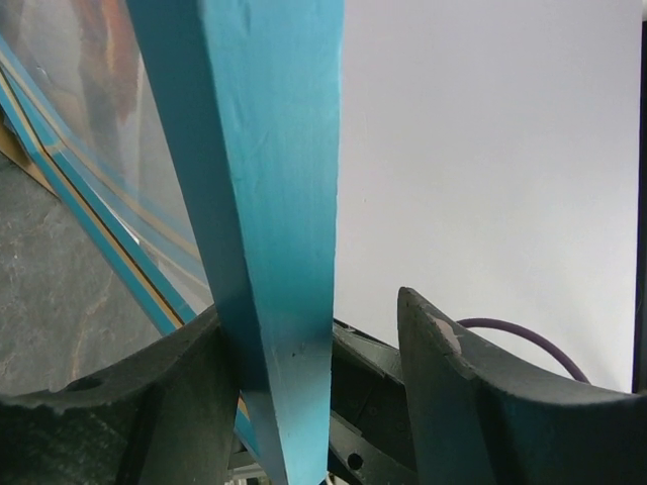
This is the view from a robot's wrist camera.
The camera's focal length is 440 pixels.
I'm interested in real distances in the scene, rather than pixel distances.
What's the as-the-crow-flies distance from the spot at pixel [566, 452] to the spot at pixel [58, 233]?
17.5 inches
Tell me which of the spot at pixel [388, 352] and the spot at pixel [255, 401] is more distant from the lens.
the spot at pixel [388, 352]
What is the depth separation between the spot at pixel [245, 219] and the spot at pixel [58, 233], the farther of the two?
12.8 inches
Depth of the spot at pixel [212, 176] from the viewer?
2.8 inches
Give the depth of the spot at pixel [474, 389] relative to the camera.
2.8 inches
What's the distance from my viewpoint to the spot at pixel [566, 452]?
1.9 inches
